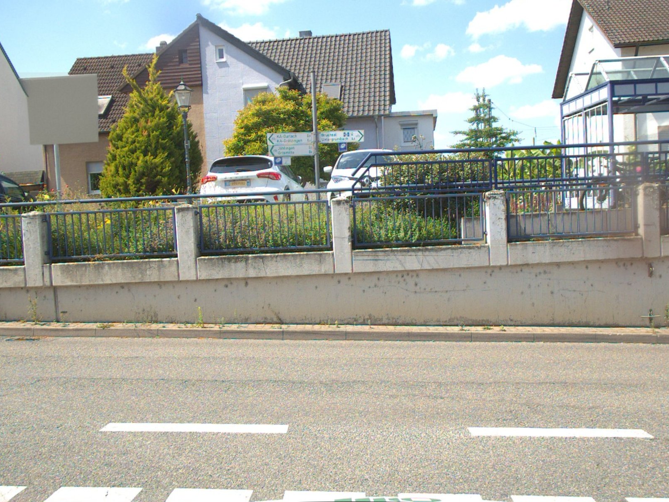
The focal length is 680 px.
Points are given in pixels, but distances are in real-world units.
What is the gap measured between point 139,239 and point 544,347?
22.3ft

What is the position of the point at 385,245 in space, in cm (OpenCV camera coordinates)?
(86, -9, 1139)

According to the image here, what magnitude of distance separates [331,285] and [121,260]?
3498 millimetres

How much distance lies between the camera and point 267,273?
438 inches

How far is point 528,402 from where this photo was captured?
6.52 metres

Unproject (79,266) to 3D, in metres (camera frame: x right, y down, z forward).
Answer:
(-4.22, 0.24, 11.28)

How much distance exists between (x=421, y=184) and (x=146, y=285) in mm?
4900

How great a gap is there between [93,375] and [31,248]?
4.32 metres

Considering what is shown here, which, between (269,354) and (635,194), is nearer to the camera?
(269,354)

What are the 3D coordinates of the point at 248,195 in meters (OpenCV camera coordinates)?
(-1.46, -0.90, 11.48)

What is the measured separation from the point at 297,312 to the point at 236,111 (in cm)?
2178

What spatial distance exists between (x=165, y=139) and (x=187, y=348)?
61.1 ft

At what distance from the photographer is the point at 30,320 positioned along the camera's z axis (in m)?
11.4

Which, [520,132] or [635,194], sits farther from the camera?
[520,132]

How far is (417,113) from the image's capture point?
32.0 m

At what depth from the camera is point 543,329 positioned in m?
10.8

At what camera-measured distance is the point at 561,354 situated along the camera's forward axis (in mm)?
9428

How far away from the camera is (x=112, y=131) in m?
27.6

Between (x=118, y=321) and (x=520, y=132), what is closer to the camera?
(x=118, y=321)

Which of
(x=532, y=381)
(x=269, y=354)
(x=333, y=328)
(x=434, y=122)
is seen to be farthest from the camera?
(x=434, y=122)

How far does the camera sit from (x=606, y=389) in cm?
720

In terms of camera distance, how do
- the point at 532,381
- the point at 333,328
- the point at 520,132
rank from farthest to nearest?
the point at 520,132
the point at 333,328
the point at 532,381

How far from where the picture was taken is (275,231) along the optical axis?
11406 millimetres
